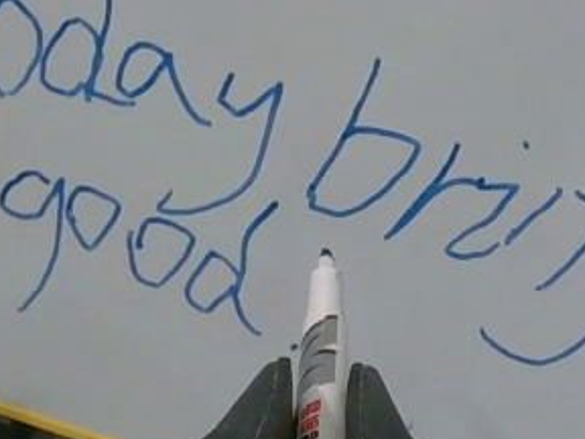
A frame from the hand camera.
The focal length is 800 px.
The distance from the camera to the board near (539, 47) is 264 millimetres.
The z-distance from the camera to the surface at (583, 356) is 285 millimetres.
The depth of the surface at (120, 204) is 325 millimetres.
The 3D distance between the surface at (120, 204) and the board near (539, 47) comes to 169 millimetres.
